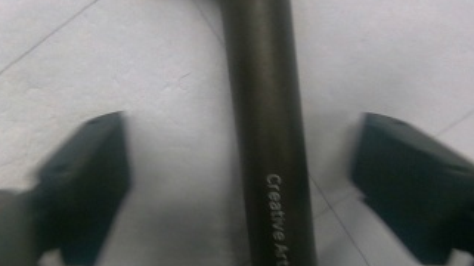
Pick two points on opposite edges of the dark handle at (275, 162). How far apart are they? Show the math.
Real span ~ 1.7 cm
Edge pixels: (242, 166), (305, 159)
Span in the image = sqrt((305 - 242)**2 + (166 - 159)**2) = 63 px
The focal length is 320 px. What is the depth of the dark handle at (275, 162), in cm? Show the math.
Depth = focal length * real span / span in the image = 320 * 1.7 / 63 = 8.6 cm
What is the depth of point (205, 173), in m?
0.102
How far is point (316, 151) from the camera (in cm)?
10.2
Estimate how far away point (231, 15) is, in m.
0.085
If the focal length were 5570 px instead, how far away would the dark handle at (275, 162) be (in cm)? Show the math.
Depth = focal length * real span / span in the image = 5570 * 1.7 / 63 = 150.3 cm
